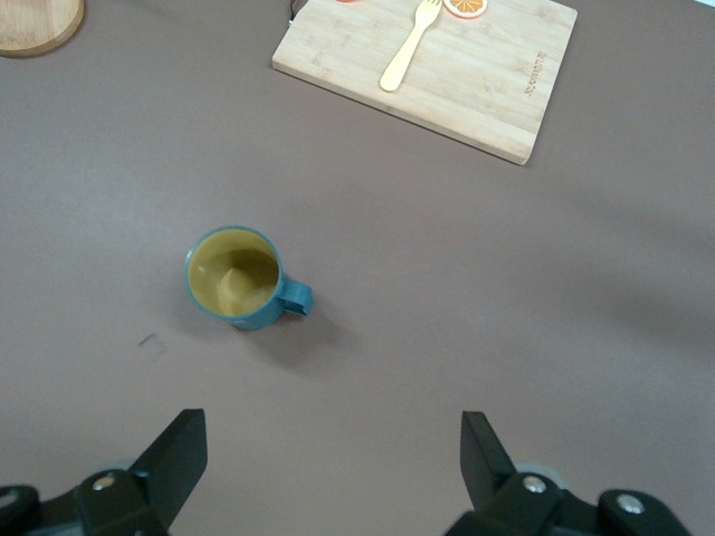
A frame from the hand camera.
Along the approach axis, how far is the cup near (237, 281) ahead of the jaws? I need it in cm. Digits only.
29.2
